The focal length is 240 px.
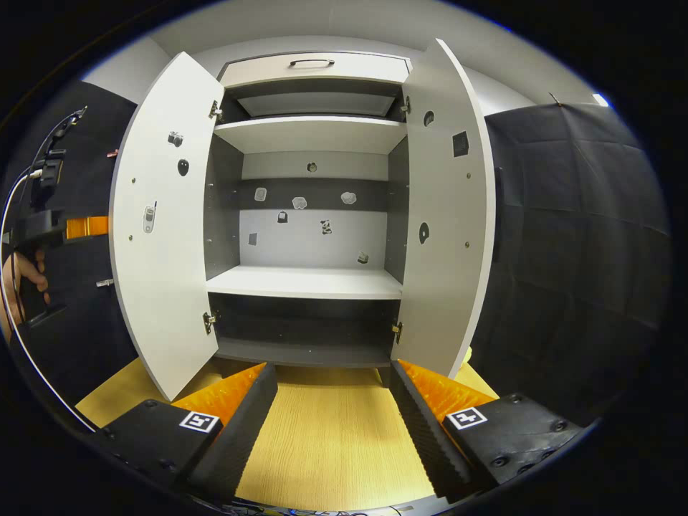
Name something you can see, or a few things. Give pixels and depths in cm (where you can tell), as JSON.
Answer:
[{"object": "cabinet", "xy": [312, 130], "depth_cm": 50.1}, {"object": "floor", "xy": [329, 444]}, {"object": "shelves", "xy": [307, 281], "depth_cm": 55.9}, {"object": "back wall", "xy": [314, 202], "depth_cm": 70.6}]

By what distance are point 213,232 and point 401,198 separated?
49.4 centimetres

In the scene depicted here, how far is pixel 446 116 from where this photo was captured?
26.4 centimetres

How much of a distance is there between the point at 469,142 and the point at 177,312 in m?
0.568

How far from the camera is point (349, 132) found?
51.7 centimetres

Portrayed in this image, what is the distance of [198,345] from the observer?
0.405 m

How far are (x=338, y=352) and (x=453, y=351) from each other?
355mm

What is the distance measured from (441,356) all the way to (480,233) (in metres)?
0.208

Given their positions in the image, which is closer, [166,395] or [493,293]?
[166,395]

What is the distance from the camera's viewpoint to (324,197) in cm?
70.5

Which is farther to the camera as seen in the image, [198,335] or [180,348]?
[198,335]

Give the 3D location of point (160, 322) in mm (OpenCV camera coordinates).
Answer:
(-315, 124, 287)

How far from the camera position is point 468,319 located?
246 mm

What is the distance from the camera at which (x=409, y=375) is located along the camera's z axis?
0.118m

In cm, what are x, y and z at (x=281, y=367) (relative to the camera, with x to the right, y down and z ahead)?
(-18.7, 37.9, 60.9)

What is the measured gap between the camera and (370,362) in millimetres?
512

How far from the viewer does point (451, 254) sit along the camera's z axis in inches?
11.89
